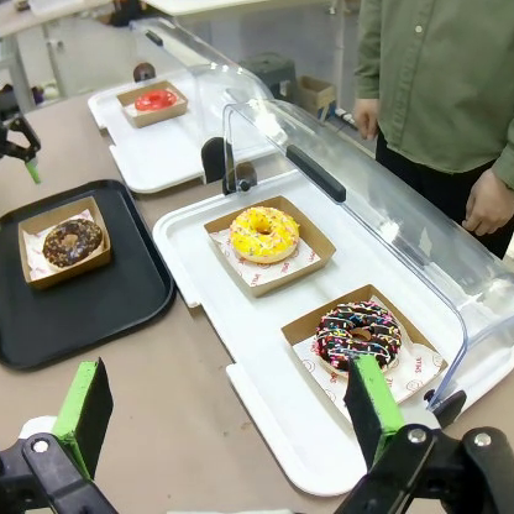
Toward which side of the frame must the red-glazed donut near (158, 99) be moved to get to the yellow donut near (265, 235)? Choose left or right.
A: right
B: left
A

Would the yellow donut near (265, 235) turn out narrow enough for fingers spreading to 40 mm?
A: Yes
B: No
B

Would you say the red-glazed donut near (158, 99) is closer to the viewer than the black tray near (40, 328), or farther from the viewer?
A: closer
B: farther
B

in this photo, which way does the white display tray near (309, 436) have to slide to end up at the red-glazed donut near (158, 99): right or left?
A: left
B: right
A

